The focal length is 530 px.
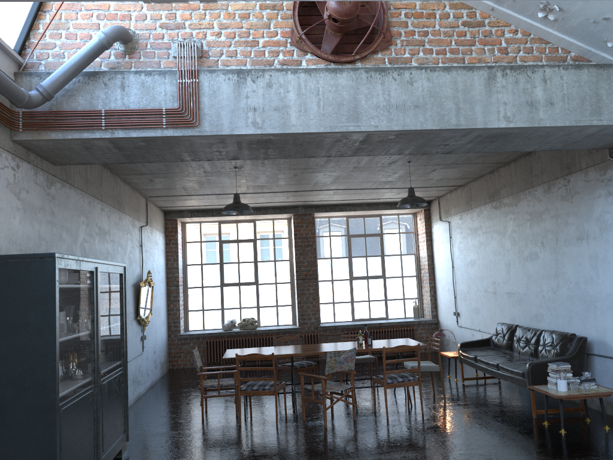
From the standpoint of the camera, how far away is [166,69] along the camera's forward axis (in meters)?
5.34

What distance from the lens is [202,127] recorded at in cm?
520

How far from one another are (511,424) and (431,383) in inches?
83.9

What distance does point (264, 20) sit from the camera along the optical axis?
5483 millimetres

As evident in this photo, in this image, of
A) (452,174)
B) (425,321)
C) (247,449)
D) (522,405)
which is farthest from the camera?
(425,321)

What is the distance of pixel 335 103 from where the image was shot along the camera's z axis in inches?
211

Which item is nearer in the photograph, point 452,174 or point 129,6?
point 129,6

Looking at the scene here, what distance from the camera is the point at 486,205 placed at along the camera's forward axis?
34.4ft

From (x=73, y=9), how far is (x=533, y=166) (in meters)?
6.99

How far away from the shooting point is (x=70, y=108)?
16.8 ft

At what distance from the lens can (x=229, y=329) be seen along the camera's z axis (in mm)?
13401

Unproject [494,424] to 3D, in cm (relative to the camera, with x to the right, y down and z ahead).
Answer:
(241, 250, 680)

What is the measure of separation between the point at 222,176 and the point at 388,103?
15.4 ft

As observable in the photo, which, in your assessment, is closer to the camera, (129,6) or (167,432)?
(129,6)

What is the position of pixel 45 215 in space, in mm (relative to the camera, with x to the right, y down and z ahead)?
(-2844, -160, 5777)

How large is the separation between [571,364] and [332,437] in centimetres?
336

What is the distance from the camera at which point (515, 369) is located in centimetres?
744

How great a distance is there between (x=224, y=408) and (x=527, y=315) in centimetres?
529

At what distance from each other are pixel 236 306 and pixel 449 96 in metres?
9.80

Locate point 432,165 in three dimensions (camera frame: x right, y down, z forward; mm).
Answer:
(2236, -1153, 9420)

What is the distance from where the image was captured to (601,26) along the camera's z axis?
5.24 m

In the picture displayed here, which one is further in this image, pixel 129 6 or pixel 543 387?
pixel 543 387

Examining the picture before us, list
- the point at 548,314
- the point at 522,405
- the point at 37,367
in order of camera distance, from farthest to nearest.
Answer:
the point at 548,314 > the point at 522,405 > the point at 37,367
